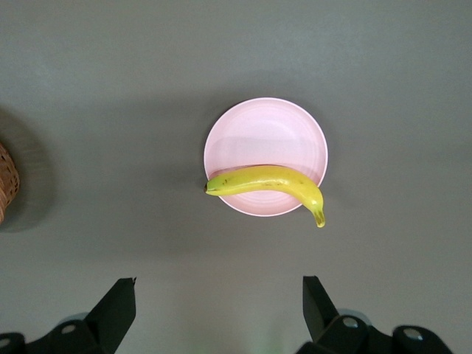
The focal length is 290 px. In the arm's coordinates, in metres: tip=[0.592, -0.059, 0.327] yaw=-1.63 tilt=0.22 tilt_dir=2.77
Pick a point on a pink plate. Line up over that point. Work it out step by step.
Pink plate: at (264, 130)
Spot straight below the gripper: (242, 151)
Gap right in the picture ≈ 0.036 m
Gap up in the picture ≈ 0.034 m
Picture right, in the arm's axes = (cos(yaw), sin(yaw)) = (cos(-1.63), sin(-1.63)) = (-0.059, -0.998)
Picture up, in the arm's axes = (-sin(yaw), cos(yaw)) = (0.998, -0.059)
Move = gap right × picture right + gap up × picture up = 0.036 × (-0.059, -0.998) + 0.034 × (0.998, -0.059) = (0.032, -0.038) m
Target = tip + move = (0.592, -0.059) + (0.032, -0.038) = (0.624, -0.097) m
Distance to move = √(0.032² + (-0.038)²) = 0.050 m
Lined up already (within 0.02 m)? 0.050 ≥ 0.02, so no
